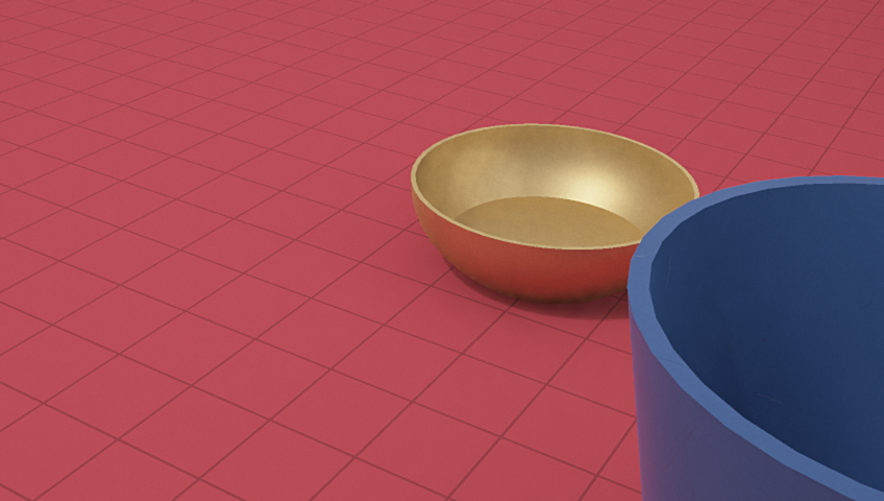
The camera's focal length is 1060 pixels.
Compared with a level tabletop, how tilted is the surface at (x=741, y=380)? 79 degrees
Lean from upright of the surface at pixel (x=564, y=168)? 29 degrees
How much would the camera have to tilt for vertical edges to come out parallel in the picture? 29 degrees
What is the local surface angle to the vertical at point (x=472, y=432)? 90 degrees
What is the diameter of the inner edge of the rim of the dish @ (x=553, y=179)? 77 millimeters
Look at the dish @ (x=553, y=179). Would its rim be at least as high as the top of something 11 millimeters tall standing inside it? Yep
